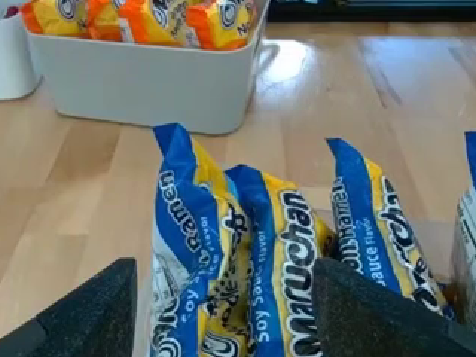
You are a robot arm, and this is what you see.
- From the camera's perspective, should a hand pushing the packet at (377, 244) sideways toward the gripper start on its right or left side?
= right
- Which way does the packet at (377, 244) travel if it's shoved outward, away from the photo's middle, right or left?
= right
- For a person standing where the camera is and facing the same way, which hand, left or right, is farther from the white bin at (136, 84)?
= right
